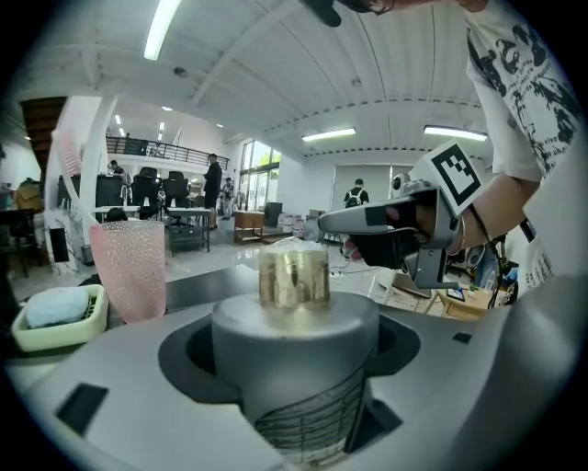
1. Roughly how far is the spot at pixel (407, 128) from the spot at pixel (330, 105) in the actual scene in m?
1.92 m.
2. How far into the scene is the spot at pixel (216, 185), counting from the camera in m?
2.98 m.
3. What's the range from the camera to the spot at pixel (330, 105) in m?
2.18 m.
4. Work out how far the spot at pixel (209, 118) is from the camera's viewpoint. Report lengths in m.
2.28 m.
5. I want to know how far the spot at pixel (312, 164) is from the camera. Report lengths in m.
5.27 m.
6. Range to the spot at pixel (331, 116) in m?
2.50 m.
